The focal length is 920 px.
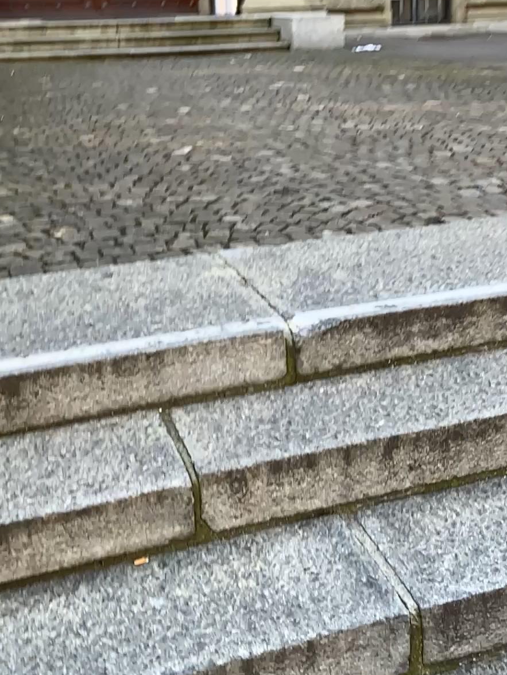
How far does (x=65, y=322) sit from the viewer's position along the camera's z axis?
2285mm

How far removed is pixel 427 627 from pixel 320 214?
1.78 m

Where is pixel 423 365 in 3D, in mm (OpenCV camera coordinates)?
(415, 68, 2242)

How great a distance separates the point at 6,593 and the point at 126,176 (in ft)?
8.02

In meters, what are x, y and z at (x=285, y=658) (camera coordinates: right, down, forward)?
(0.06, 0.54, 1.62)

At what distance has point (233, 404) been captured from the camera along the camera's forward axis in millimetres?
2115

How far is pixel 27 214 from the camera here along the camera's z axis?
133 inches

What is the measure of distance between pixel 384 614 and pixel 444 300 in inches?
35.4

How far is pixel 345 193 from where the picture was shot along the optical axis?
3.49 meters

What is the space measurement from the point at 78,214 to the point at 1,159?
4.06 ft

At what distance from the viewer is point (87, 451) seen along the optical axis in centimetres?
196

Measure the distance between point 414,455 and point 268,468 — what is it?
1.07 ft

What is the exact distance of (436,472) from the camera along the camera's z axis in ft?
6.58

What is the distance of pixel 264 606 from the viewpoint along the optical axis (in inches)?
67.2

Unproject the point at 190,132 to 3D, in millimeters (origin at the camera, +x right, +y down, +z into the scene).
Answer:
(-335, -1087, 4817)

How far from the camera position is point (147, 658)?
1.60 m

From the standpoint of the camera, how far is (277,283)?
2485 millimetres

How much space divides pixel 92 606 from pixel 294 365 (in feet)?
2.47
